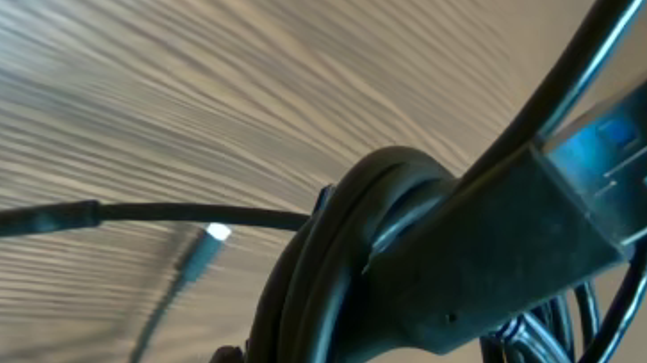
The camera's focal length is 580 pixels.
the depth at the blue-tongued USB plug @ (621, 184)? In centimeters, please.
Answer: Estimated at 8.6 centimetres.
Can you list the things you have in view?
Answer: I see looped black cables, a large USB plug, a smaller connector with a bright tip, and a wood-grain surface.
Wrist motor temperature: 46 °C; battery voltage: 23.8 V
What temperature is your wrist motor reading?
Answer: It reads 46 °C.
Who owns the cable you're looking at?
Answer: I can't tell from the photo who owns it.
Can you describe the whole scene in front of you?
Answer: I see a close-up of dark cables bunched and looped together, with a large black USB plug on the right. Behind them is a brown surface with a streaky wood-grain pattern, and a smaller connector with a bright tip is out of focus on the left.
